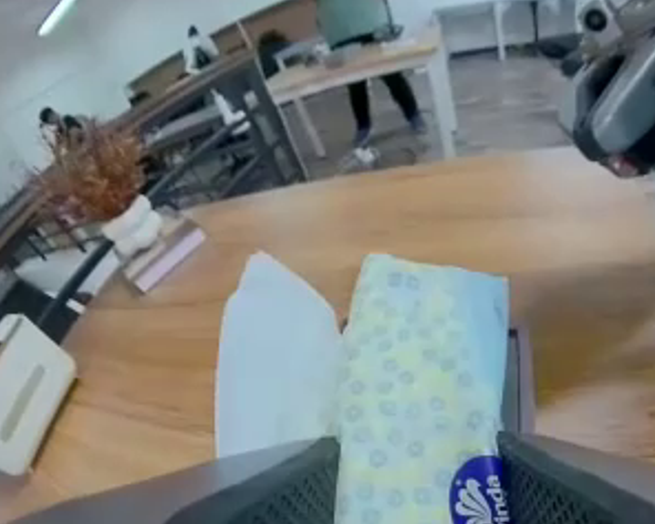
distance camera the point at (344,1)
(Unit: feet) Leave out the unit.
6.3
The point at (275,463) is how far from the camera in feet? Leave out the unit.
0.3
Which is nearer to us in this shot, the point at (171,341) or the point at (454,29)?
point at (171,341)
